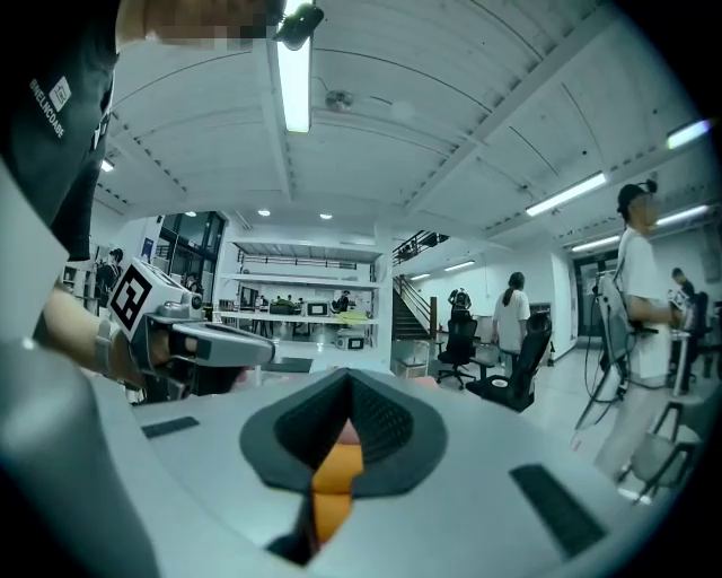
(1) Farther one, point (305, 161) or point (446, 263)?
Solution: point (446, 263)
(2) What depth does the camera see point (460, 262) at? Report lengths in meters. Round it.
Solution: 4.4 meters
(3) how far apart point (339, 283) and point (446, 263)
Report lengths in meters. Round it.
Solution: 4.2 meters
